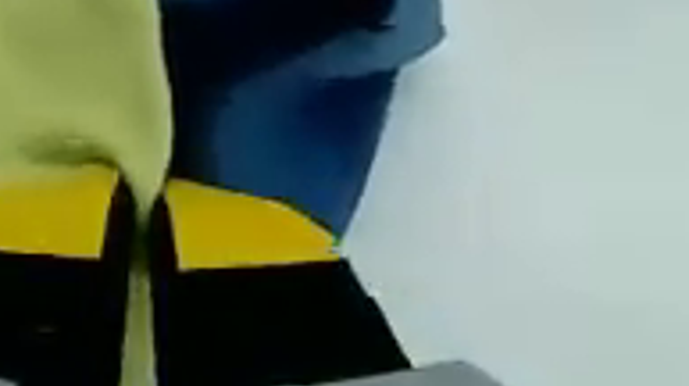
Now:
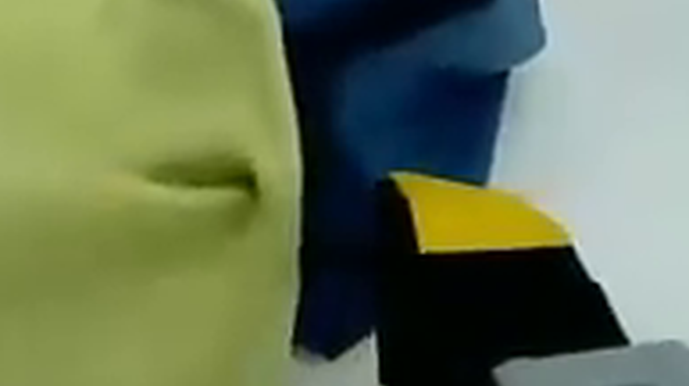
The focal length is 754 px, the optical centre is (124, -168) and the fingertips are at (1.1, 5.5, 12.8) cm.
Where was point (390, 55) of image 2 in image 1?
[278, 40]
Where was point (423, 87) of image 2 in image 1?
[310, 76]
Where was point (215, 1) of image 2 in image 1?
out of view
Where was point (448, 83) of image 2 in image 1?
[337, 74]
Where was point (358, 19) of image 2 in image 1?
[245, 2]
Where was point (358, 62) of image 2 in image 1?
[243, 47]
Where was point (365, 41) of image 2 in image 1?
[252, 24]
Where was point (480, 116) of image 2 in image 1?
[368, 108]
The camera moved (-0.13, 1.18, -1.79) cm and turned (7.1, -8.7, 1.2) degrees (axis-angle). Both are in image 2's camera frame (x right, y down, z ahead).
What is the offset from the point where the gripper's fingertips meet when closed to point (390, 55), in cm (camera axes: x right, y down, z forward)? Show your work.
Match in image 1: (278, 40)
Lens distortion: noticeable, but triangulation still works here
Without the rotation = (278, 40) rotated by (-7.1, 8.7, -1.2) degrees = (418, 152)
Parallax in y = 152 - 55 = 97 px
Pixels from centre = 152 - (-168) = 320 px
Depth = (focal length * move down - pixels from centre * move ahead) / parallax = (754 * 1.18 - 320 * (-1.79)) / 97 = (889.72 - (-572.8)) / 97 = 1462.52 / 97 = 15.1 cm
Right of the camera ≈ 5.8 cm
Down from the camera ≈ 4.8 cm
From the fingertips = (right, down, depth) - fingertips = (5.8, 4.8, 15.1) - (1.1, 5.5, 12.8) = (4.7, -0.7, 2.3) cm
Between the fingers? no
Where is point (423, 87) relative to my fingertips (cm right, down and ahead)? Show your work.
Match in image 1: (310, 76)
Lens distortion: too large to triangulate
Depth by eye ≈ 15.4 cm
Right of the camera ≈ 6.7 cm
Down from the camera ≈ 5.7 cm
From the fingertips = (right, down, depth) - fingertips = (6.7, 5.7, 15.4) - (1.1, 5.5, 12.8) = (5.6, 0.2, 2.6) cm
Between the fingers? no
